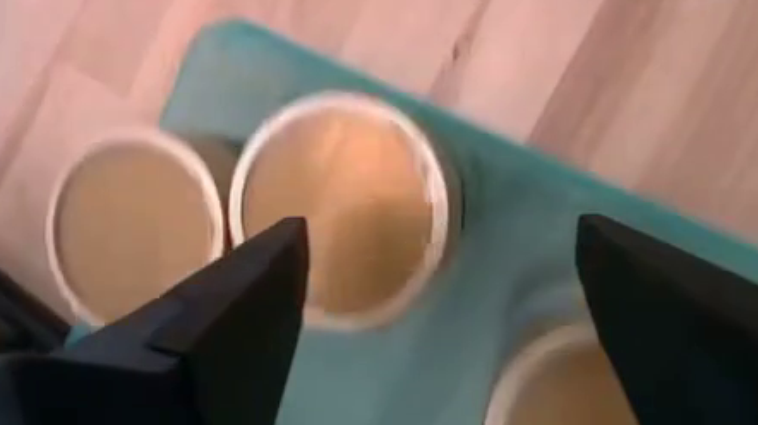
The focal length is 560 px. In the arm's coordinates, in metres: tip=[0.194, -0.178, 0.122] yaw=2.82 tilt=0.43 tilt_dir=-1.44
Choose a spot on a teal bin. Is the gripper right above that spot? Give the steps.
Teal bin: pixel (517, 244)
Going straight down, the gripper lands at: (447, 229)
Offset right in the picture ≈ 0.019 m
Offset up in the picture ≈ -0.018 m
Picture right, in the arm's axes = (cos(yaw), sin(yaw)) = (cos(2.82), sin(2.82)) = (-0.949, 0.316)
Picture up, in the arm's axes = (-sin(yaw), cos(yaw)) = (-0.316, -0.949)
Move = offset right × picture right + offset up × picture up = 0.019 × (-0.949, 0.316) + (-0.018) × (-0.316, -0.949) = (-0.012, 0.023) m
Goal = tip + move = (0.194, -0.178) + (-0.012, 0.023) = (0.182, -0.155) m
Length of the move = √((-0.012)² + 0.023²) = 0.026 m
Lined up (within 0.02 m)? 0.026 ≥ 0.02, so no
